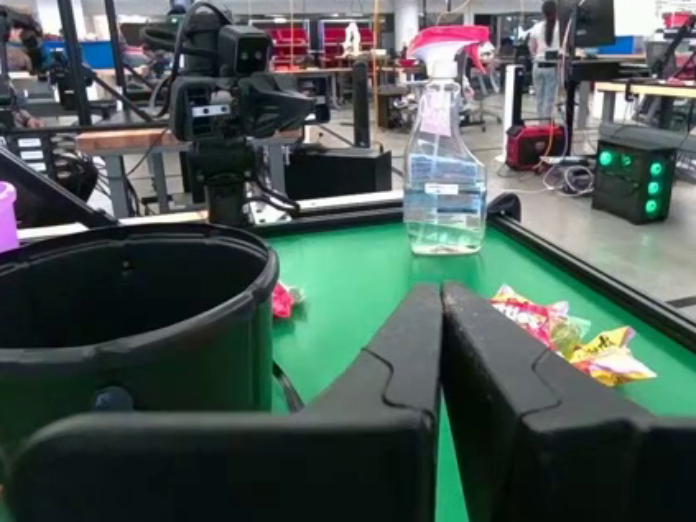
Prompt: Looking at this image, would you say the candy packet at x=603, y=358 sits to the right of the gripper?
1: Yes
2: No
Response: 1

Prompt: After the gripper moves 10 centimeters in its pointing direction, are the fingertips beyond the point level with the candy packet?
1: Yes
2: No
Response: 2

